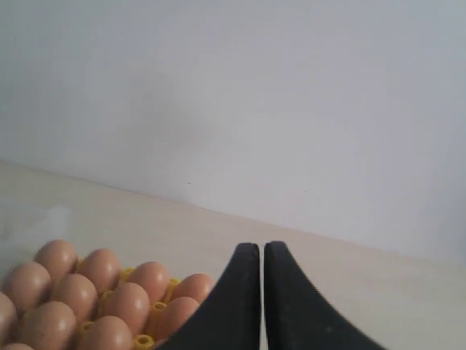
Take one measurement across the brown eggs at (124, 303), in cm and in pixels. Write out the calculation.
Physical span ~ 3.7 cm
Edges: (112, 294), (146, 318)
Apparent span = sqrt((146 - 112)**2 + (318 - 294)**2) = 42 px
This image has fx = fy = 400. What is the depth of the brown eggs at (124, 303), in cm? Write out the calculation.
Distance from the camera = focal length * physical span / apparent span = 400 * 3.7 / 42 = 35.2 cm
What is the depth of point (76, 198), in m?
0.656
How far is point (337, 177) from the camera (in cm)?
68.8
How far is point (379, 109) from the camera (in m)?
0.646
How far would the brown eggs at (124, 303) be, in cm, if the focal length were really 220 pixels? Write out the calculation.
Distance from the camera = focal length * physical span / apparent span = 220 * 3.7 / 42 = 19.4 cm
